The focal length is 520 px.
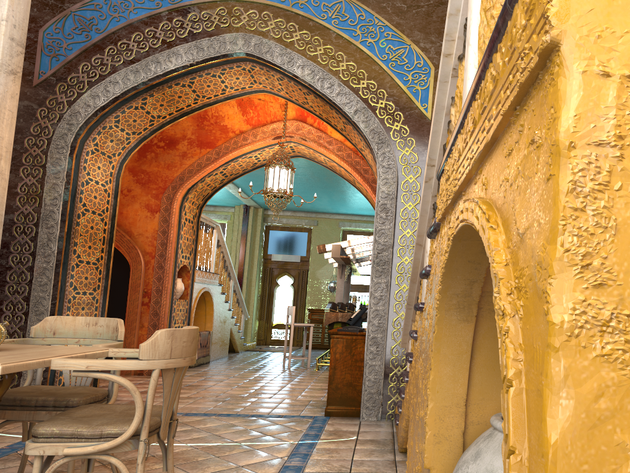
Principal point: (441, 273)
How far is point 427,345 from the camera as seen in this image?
2.66 metres

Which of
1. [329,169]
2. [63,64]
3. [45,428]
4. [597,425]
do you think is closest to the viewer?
[597,425]

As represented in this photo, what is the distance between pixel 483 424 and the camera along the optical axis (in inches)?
87.4

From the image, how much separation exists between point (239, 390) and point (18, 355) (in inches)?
217

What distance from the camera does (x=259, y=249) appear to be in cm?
1679

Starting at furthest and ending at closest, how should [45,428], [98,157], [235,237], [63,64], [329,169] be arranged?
[235,237]
[329,169]
[98,157]
[63,64]
[45,428]

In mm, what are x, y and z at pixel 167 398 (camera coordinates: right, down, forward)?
(-1525, 699, 2942)

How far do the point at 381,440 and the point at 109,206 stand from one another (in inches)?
197

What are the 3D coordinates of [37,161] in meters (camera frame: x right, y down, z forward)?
(-4.75, -1.32, 6.14)

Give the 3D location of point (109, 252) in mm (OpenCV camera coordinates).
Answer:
(-4535, -290, 7147)

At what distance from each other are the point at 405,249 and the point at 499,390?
4458mm

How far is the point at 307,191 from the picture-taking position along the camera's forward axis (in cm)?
1419

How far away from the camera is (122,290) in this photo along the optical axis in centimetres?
993

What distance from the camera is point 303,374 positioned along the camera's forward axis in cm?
1024

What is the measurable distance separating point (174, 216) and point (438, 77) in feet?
26.0

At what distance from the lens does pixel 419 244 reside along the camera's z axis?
415 cm

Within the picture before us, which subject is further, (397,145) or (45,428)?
(397,145)

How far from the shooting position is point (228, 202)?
16.3m

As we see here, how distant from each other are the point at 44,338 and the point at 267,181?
507 cm

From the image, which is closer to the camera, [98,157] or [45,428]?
[45,428]

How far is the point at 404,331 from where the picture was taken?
5319 millimetres

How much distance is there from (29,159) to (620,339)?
7561 millimetres

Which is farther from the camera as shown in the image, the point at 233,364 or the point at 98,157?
the point at 233,364
